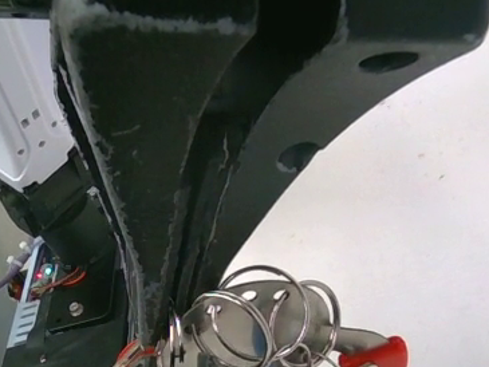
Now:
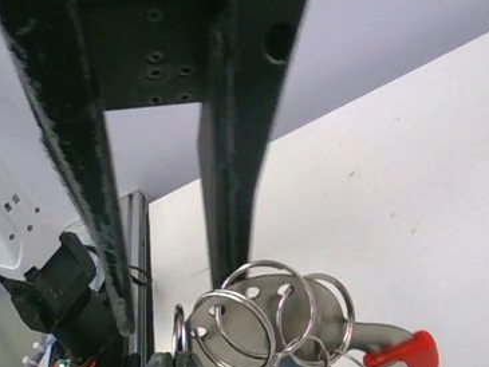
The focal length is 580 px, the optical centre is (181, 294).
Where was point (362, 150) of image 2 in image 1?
hidden
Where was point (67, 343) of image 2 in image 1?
[56, 248]
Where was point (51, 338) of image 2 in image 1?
[39, 240]
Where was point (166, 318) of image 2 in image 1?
hidden
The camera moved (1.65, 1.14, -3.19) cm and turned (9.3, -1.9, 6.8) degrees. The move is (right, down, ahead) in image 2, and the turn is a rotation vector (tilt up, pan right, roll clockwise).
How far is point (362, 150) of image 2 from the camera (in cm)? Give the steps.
Match in image 1: hidden, so can't triangulate
Depth by eye ≈ 65.6 cm
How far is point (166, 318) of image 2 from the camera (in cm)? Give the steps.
Match in image 1: hidden, so can't triangulate
Depth by eye ≈ 62.0 cm
